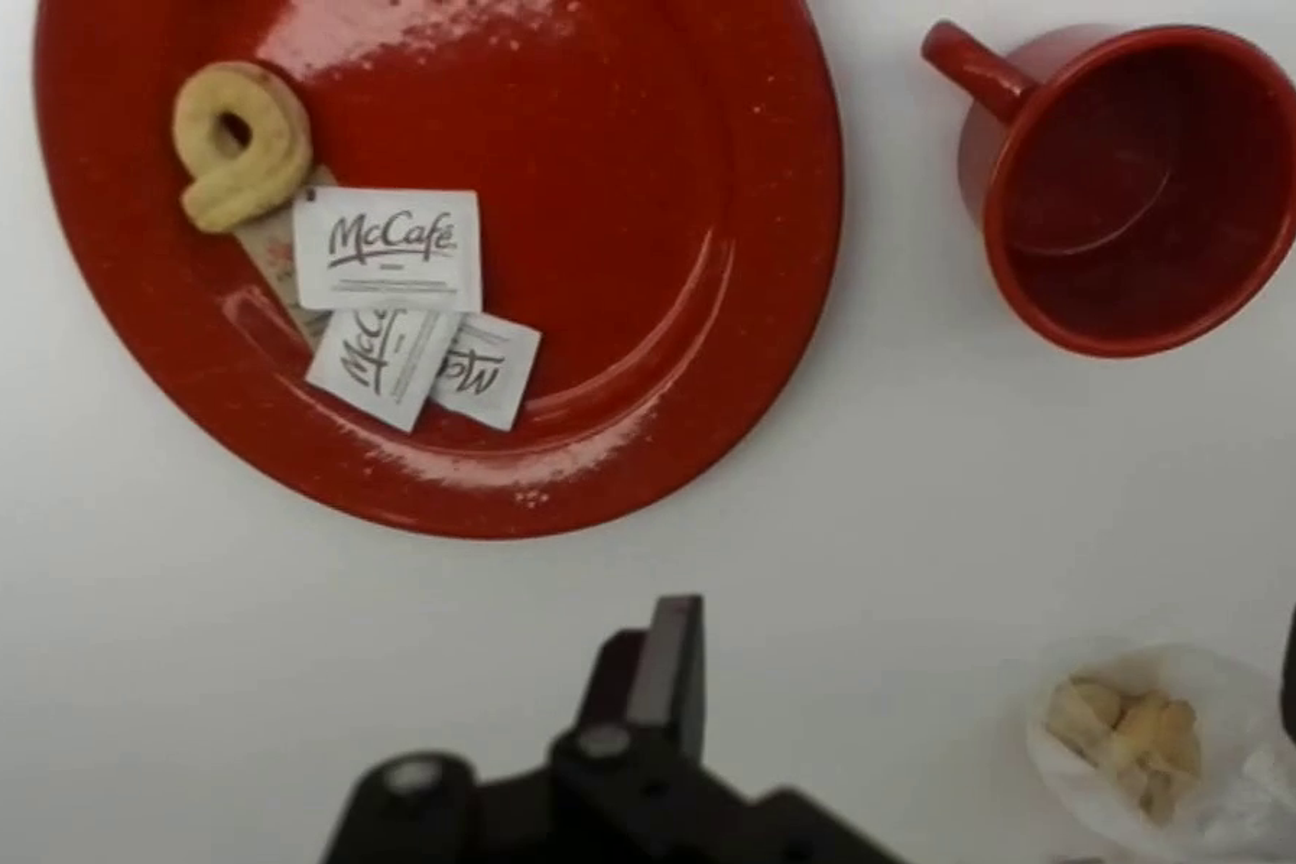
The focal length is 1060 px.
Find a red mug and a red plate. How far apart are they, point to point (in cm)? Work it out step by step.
Red mug: at (1143, 197), depth ≈ 37.1 cm
Red plate: at (632, 159), depth ≈ 36.6 cm
Difference in the image plane ≈ 17.9 cm
Depth difference = 37.1 − 36.6 = 0.5 cm
Straight-line distance = √(difference in the image plane² + depth difference²) = √(17.9² + 0.5²) = 17.9 cm
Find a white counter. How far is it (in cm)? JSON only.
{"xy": [905, 491], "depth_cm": 43.3}
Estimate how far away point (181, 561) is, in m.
0.44
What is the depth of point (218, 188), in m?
0.35
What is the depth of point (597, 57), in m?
0.35
